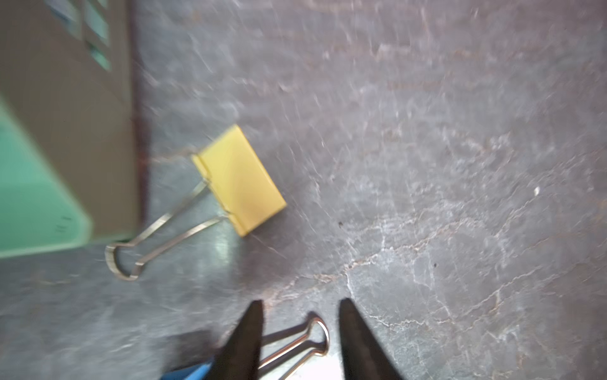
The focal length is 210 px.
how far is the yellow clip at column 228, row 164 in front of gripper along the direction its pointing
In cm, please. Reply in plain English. To be level with the yellow clip at column 228, row 164, the gripper must still advance 5.1 cm.
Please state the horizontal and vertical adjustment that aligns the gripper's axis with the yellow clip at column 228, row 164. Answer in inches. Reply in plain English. The sideways and vertical offset from the gripper's axis to the yellow clip at column 228, row 164 is 1.6 in to the left and 1.8 in up.
